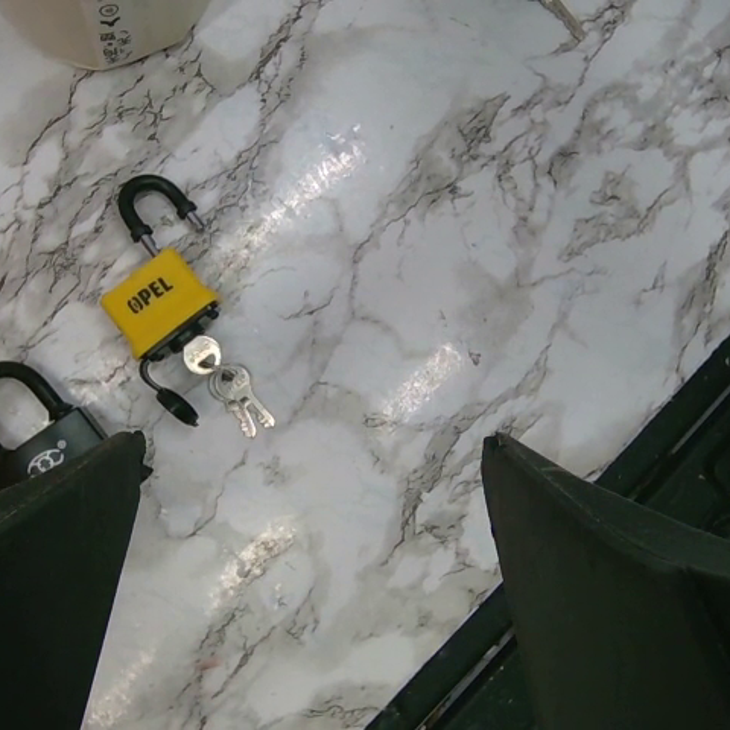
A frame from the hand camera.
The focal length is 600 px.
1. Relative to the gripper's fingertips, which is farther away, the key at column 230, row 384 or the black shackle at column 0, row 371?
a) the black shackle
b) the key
a
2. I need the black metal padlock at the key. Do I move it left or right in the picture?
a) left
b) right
b
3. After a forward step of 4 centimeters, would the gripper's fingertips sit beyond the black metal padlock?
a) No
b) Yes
a
